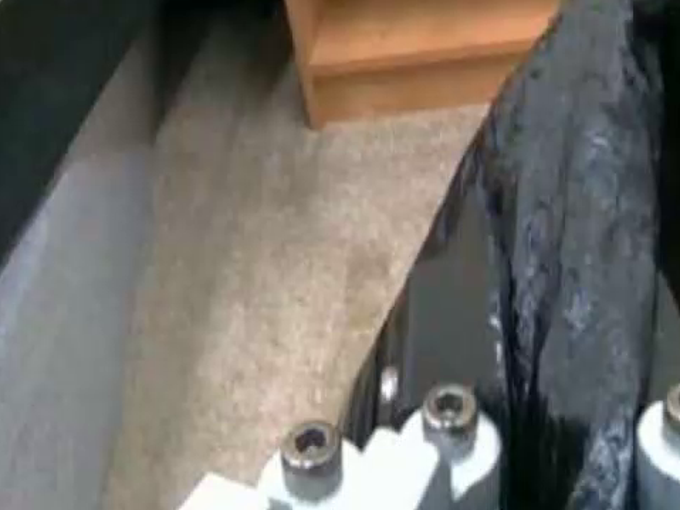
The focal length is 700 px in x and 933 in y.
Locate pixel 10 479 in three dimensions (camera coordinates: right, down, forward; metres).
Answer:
(-0.197, 0.103, 0.462)

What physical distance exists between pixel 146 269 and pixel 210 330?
122mm

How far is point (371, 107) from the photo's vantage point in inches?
34.88

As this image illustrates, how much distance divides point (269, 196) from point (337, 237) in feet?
0.377

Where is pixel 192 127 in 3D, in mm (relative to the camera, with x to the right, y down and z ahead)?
(-189, -127, 966)

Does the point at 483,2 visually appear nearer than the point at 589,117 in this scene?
No

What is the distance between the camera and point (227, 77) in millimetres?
1033

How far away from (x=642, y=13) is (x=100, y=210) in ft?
1.986

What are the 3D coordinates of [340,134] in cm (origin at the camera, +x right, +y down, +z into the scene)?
(0.4, -11.4, 88.4)

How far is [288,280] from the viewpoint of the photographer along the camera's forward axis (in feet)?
2.404

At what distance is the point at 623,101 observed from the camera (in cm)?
12.6

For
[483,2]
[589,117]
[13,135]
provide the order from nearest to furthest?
1. [589,117]
2. [13,135]
3. [483,2]

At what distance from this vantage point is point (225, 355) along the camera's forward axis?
68.6 cm

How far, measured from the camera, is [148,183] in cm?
87.6

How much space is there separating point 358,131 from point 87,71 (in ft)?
1.175

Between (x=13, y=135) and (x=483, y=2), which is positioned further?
(x=483, y=2)

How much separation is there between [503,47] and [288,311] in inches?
13.78

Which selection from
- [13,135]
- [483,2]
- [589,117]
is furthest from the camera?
[483,2]

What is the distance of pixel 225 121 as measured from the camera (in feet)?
3.152

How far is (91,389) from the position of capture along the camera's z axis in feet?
1.968

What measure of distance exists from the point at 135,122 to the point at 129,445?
326mm

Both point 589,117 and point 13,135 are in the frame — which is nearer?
point 589,117

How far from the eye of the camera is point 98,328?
0.634m
